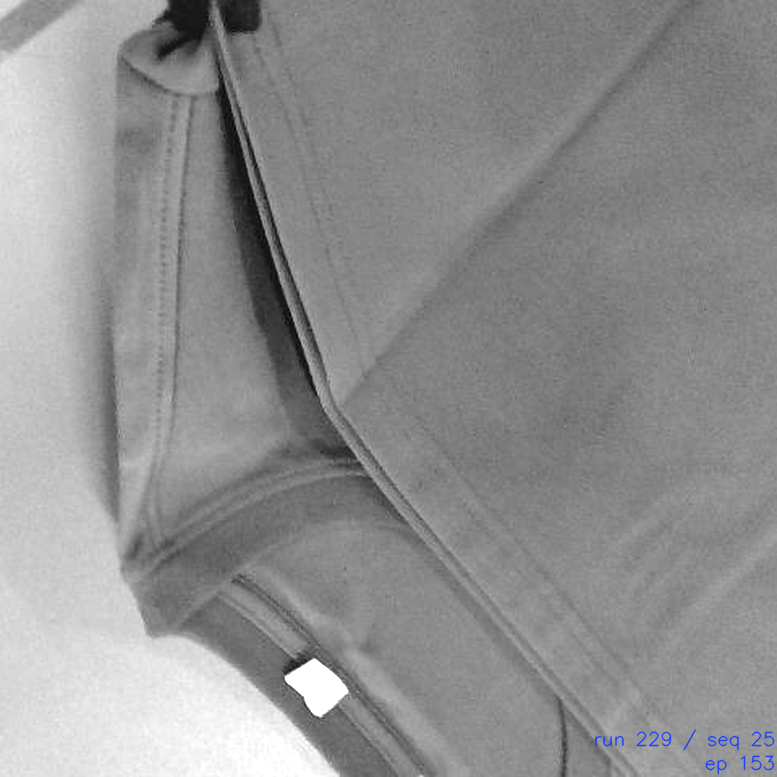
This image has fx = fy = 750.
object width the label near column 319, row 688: 13 millimeters.
